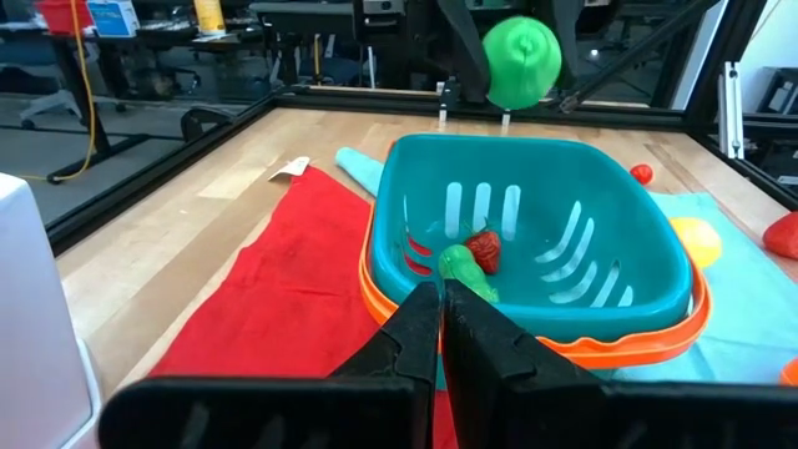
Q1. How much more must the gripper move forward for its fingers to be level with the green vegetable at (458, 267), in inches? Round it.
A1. About 7 in along the axis.

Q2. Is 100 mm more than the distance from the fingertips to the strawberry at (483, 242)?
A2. No

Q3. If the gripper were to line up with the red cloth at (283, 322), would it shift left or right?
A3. Should be left.

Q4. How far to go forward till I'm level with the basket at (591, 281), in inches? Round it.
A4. Roughly 6 in.

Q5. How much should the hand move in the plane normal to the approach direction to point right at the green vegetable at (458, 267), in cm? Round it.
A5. Go 3 cm right and 7 cm down.

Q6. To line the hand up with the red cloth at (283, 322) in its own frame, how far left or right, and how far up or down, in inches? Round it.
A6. To line the gripper up with the red cloth at (283, 322) in its own frame, it should move 4 in left and 4 in down.

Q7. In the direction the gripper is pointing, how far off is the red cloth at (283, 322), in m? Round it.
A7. 0.14 m from the fingertips.

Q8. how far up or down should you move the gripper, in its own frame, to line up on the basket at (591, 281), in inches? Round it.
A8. The gripper's vertical error to the basket at (591, 281), expressed in its own frame, is 3 in down.

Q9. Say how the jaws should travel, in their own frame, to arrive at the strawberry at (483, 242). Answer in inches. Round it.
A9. Shift 2 in right, 3 in down and 8 in forward.

